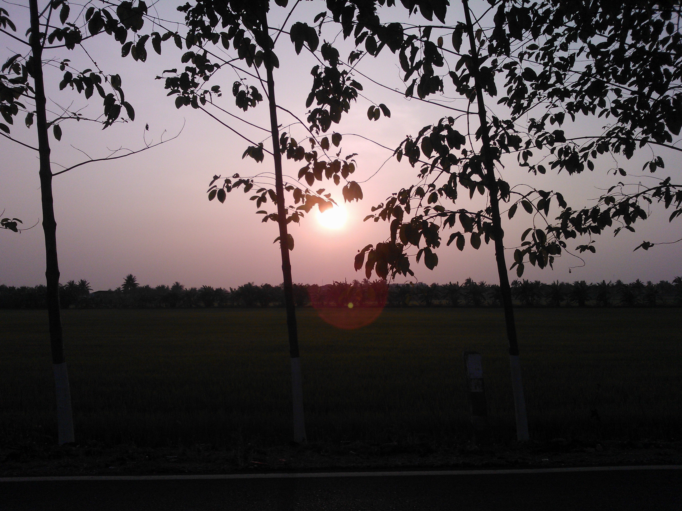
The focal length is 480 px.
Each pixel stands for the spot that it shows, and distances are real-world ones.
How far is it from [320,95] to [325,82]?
0.13 meters

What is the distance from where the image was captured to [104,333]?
32.0 metres

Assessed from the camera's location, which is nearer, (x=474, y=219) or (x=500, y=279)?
(x=474, y=219)

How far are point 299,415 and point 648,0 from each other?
5.64 meters

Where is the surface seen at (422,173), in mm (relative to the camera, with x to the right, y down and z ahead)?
(824, -826, 4828)

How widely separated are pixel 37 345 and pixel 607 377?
24.8m

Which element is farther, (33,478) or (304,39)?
(33,478)

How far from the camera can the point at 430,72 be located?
342cm

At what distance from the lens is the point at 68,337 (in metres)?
29.6

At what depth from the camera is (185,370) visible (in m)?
15.1

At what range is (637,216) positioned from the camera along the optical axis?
518cm

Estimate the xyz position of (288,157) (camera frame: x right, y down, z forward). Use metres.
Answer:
(-0.63, -1.19, 5.80)

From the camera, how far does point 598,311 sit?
6322 centimetres

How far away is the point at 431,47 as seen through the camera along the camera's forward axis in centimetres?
326

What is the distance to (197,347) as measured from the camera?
23031 millimetres

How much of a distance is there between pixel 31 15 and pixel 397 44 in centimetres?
573

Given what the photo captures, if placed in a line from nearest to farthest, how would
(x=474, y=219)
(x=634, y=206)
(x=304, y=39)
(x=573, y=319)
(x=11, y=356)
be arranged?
(x=304, y=39) < (x=474, y=219) < (x=634, y=206) < (x=11, y=356) < (x=573, y=319)

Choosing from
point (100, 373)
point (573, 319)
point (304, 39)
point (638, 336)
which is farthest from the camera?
point (573, 319)

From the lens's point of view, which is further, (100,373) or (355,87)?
(100,373)

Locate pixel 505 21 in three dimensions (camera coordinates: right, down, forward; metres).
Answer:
(1.43, -2.03, 4.14)

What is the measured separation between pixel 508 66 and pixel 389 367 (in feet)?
37.4

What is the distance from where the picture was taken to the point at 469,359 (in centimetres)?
570

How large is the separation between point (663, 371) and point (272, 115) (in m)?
14.2
